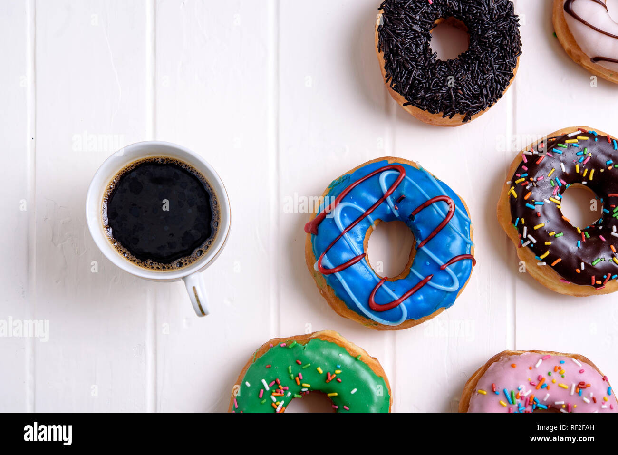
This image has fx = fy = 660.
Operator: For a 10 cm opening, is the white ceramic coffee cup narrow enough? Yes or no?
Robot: yes
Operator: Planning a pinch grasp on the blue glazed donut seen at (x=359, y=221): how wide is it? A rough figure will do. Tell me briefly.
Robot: Around 9 cm, I'd say.
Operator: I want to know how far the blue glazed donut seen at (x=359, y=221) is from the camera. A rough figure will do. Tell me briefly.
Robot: 37 cm, roughly.
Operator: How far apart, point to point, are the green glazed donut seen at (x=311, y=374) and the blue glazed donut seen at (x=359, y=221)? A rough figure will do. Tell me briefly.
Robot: roughly 9 cm
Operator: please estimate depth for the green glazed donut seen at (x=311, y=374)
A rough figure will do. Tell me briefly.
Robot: 37 cm or so.
